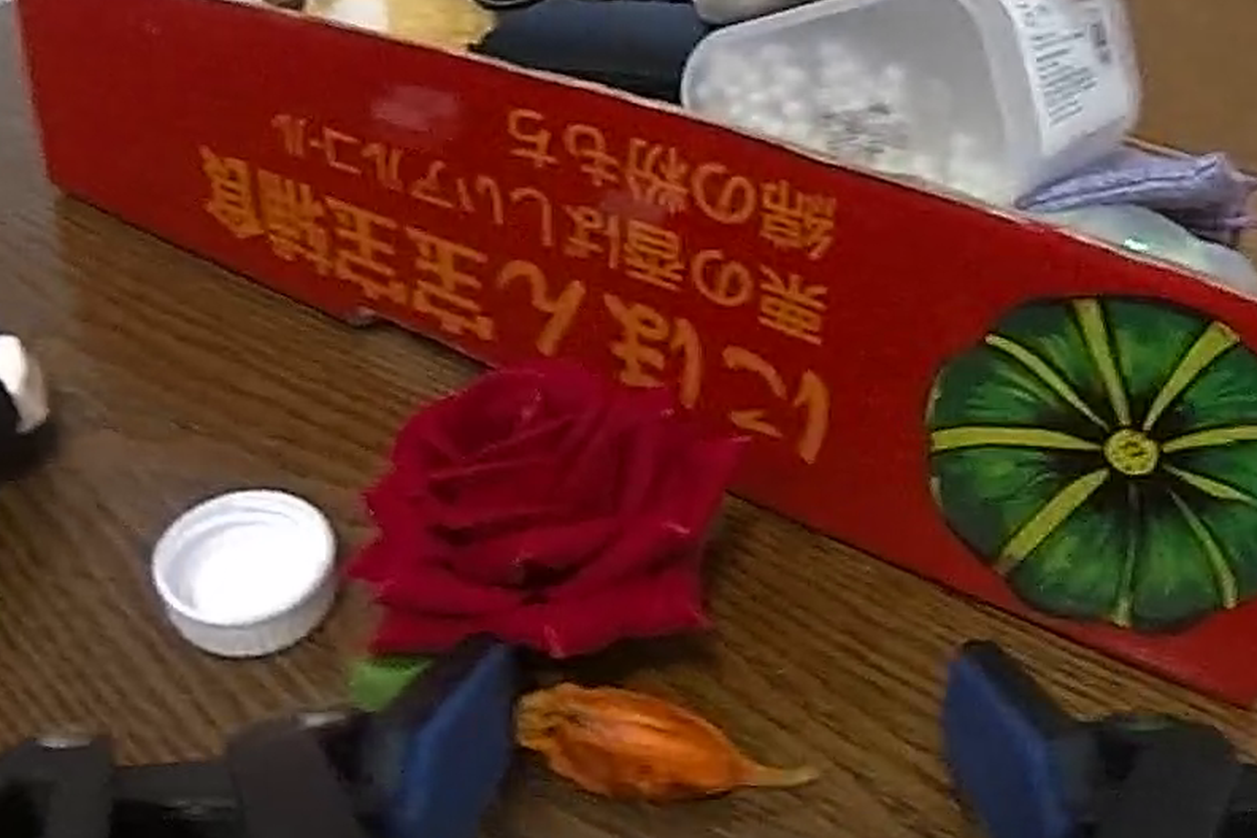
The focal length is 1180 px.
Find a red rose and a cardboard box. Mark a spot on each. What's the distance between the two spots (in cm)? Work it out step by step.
Red rose: at (542, 511), depth ≈ 16.6 cm
Cardboard box: at (1149, 461), depth ≈ 15.9 cm
Gap in the image plane ≈ 8.6 cm
Depth gap = 16.6 − 15.9 = 0.7 cm
Distance = √(gap in the image plane² + depth gap²) = √(8.6² + 0.7²) = 8.6 cm
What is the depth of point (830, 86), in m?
0.199
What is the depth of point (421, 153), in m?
0.202
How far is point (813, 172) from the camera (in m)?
0.164
